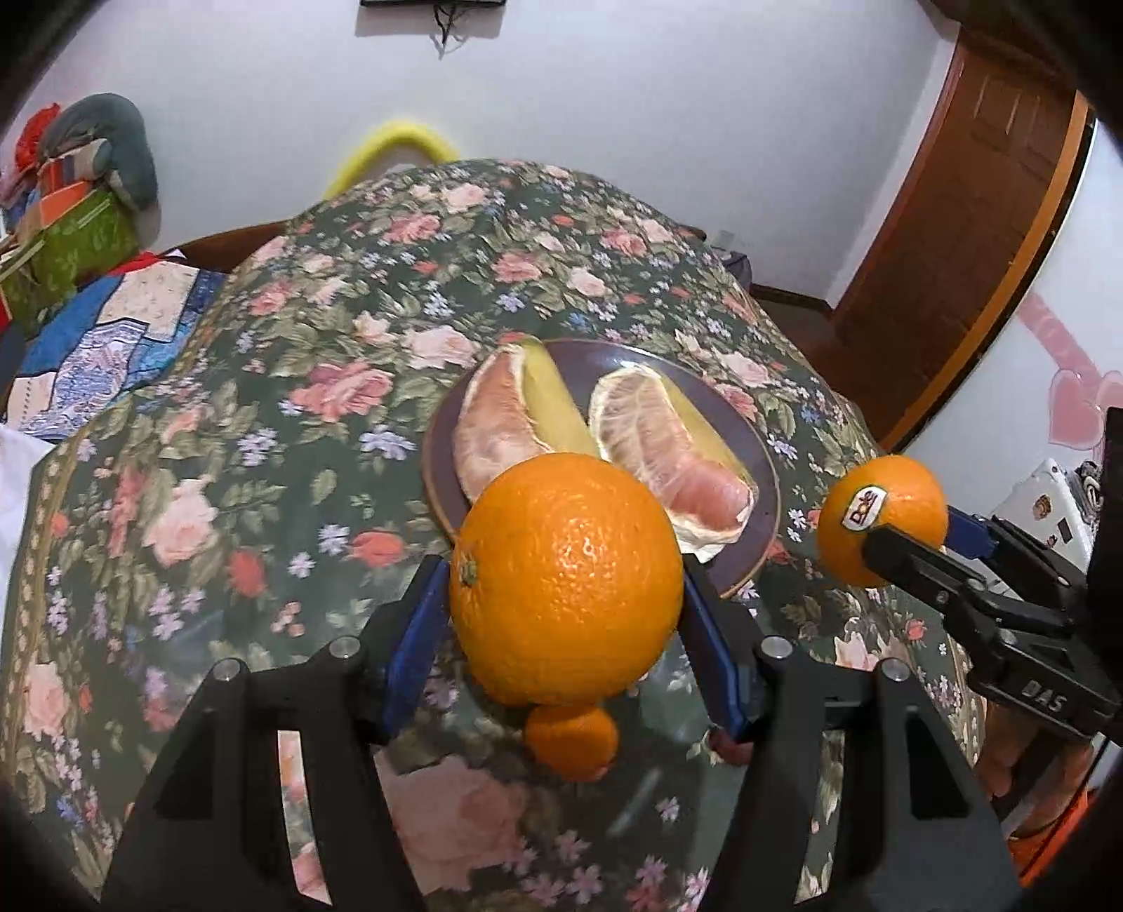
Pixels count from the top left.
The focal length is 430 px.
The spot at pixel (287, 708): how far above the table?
9.2cm
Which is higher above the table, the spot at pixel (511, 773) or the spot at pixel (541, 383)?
The spot at pixel (541, 383)
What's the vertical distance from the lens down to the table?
17.2cm
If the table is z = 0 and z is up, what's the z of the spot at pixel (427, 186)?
2.3cm
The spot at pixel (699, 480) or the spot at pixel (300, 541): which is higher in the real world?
The spot at pixel (699, 480)
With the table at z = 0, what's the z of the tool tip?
5.5cm
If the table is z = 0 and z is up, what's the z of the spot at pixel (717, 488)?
4.3cm
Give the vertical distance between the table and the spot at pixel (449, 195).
2.0cm
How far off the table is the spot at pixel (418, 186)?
2.2cm
